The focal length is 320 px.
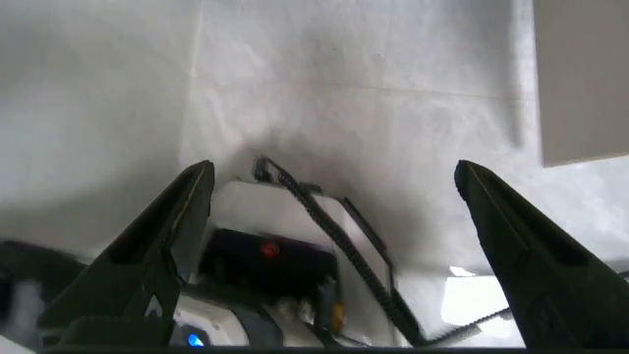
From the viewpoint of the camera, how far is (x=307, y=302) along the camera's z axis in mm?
540

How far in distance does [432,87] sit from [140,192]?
79.9 cm

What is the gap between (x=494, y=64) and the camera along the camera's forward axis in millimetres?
736

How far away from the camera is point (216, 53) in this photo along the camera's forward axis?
94.5cm

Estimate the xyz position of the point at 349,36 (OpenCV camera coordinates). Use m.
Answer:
(0.092, -0.365, 0.836)

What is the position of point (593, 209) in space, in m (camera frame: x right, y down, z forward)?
(0.573, 0.066, 0.659)

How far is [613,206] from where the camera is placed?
651 mm

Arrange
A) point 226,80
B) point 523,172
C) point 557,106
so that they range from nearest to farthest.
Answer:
point 557,106
point 523,172
point 226,80

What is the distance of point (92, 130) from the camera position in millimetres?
714

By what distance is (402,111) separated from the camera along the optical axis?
78.7 centimetres

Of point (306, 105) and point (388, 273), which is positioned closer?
point (388, 273)

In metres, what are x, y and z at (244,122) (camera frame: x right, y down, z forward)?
(-0.196, -0.155, 0.911)

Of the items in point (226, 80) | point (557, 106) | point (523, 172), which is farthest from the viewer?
point (226, 80)

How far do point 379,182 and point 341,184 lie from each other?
0.096 metres

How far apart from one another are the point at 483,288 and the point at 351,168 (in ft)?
1.322

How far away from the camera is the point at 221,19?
3.092ft

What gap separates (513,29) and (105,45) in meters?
0.914

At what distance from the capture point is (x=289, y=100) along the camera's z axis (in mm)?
876

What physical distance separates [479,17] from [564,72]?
0.357 metres

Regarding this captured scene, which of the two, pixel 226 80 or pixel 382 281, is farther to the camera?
pixel 226 80

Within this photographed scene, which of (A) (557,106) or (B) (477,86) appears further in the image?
(B) (477,86)

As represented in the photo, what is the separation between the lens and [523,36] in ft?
2.371

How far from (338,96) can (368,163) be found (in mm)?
192
